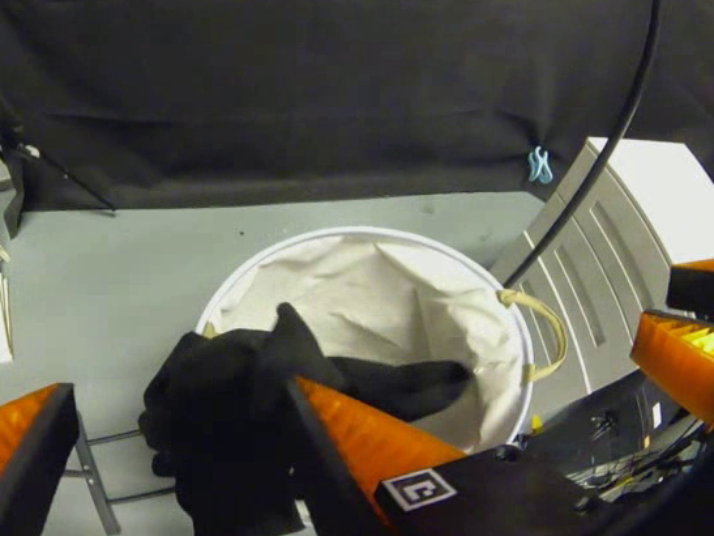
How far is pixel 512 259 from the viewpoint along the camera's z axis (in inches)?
32.52

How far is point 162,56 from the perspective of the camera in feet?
1.962

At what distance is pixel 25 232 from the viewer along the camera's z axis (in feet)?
2.504

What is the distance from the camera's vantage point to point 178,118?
2.375 feet

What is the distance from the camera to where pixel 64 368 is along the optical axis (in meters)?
0.654

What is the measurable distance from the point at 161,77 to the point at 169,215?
393 mm

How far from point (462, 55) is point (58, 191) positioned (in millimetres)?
1005

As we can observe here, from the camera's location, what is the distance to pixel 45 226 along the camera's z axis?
78.8 centimetres

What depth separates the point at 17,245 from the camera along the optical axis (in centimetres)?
74.1

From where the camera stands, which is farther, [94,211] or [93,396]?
[94,211]

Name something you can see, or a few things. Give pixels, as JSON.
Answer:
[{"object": "laundry hamper", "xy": [380, 242]}, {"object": "black clothes", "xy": [236, 424]}]

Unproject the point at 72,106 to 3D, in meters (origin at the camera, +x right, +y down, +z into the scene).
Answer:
(-0.531, -0.358, 0.610)

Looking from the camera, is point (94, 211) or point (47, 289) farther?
point (94, 211)

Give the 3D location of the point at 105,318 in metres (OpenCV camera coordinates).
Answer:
(-0.500, 0.133, 0.736)

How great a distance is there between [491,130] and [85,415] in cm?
119.0

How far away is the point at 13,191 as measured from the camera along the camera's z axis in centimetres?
75.0

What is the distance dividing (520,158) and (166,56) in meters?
1.039
